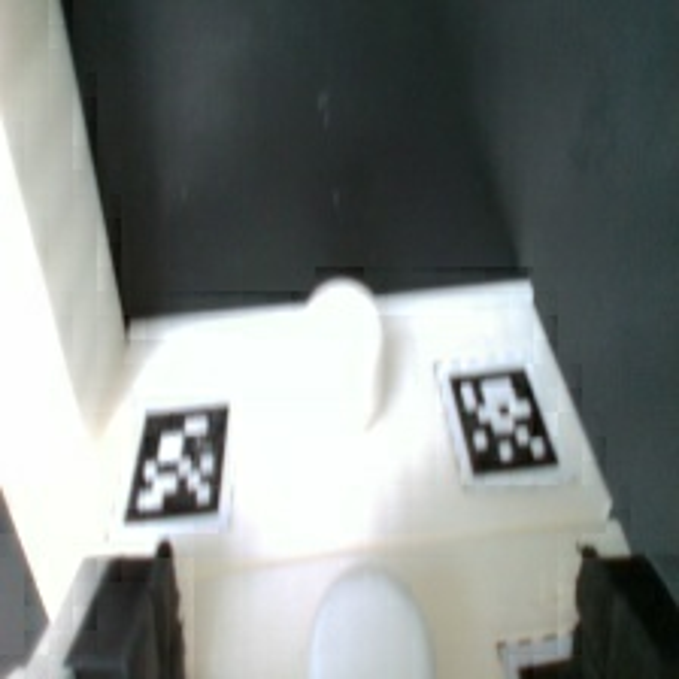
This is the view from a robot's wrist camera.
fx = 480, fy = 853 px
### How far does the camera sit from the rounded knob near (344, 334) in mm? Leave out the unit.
108

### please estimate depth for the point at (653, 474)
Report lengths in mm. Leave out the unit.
180

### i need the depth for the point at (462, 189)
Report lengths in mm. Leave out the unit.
128

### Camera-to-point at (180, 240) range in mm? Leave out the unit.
126

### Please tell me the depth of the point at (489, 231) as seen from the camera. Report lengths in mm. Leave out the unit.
134

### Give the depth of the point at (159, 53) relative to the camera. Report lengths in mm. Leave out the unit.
109

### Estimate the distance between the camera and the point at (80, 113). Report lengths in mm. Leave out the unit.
111

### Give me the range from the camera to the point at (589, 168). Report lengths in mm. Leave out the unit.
130

